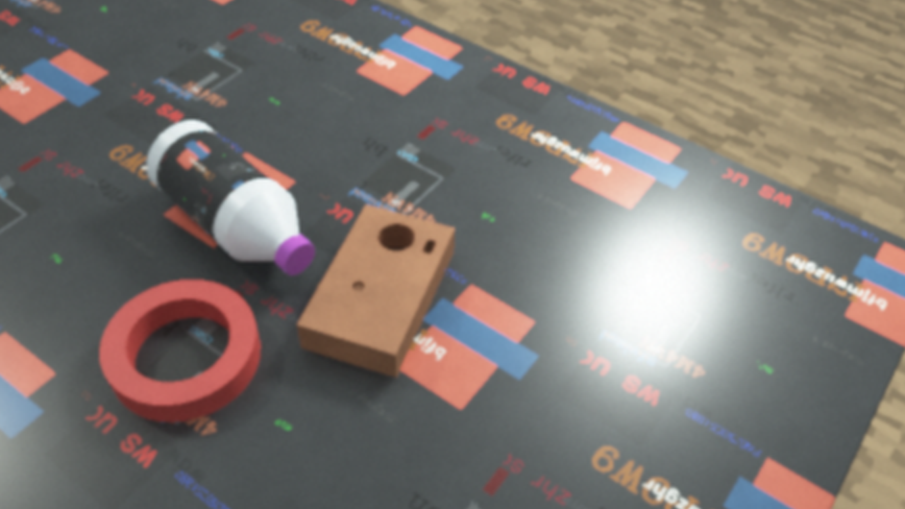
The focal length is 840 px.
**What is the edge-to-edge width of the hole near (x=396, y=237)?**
3 cm

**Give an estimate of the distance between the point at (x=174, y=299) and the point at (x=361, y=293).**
14 cm

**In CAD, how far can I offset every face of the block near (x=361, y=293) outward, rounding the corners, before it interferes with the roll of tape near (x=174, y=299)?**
3 cm

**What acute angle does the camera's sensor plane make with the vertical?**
49 degrees

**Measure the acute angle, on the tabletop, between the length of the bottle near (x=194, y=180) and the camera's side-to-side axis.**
45 degrees

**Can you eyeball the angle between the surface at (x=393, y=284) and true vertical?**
90 degrees

